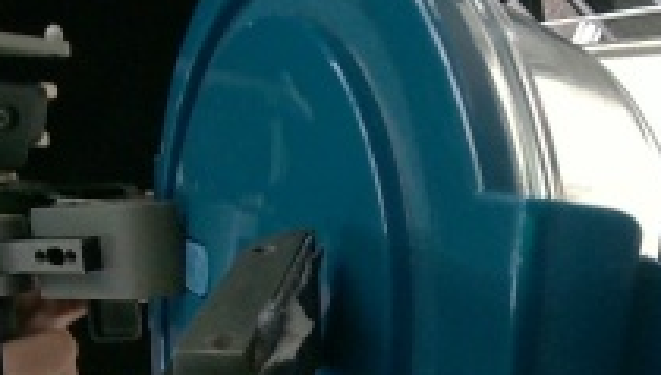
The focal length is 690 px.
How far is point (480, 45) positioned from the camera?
8.2 centimetres

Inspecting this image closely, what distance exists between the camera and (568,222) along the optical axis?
0.220ft

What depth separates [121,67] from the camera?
1.167m

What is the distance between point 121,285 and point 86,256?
1.0cm

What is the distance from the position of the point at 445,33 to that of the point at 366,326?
38 mm

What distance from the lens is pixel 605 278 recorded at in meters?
0.069

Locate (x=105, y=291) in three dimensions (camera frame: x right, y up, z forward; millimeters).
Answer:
(-55, -26, 177)

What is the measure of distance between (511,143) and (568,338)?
0.023m

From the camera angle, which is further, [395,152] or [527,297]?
[395,152]

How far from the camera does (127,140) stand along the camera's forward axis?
1182 millimetres

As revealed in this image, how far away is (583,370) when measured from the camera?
0.069 meters

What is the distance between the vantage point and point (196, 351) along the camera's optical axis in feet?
0.211

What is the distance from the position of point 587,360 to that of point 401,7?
0.049 metres

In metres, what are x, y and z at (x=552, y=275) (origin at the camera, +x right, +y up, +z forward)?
(0.022, -0.009, 0.067)

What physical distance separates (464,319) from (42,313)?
0.204 metres

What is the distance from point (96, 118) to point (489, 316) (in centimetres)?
115.2

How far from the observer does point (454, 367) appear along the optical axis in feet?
0.243

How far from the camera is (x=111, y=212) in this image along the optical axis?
6.80 inches

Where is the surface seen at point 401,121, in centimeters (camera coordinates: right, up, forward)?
(0.9, 0.8, 8.7)
